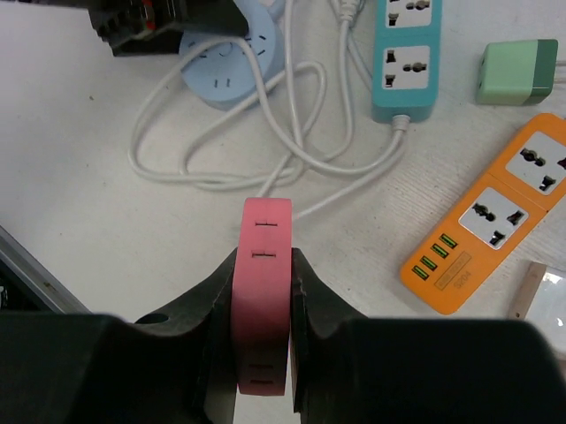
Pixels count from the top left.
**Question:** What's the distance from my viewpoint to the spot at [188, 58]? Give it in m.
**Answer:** 0.329 m or so.

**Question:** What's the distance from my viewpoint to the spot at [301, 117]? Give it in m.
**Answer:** 0.327 m or so.

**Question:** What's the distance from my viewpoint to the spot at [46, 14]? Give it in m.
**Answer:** 0.434 m or so.

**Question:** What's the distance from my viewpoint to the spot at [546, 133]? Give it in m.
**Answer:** 0.239 m or so.

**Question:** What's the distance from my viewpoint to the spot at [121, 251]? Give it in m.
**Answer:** 0.386 m or so.

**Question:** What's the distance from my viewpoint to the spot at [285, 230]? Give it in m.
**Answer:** 0.113 m or so.

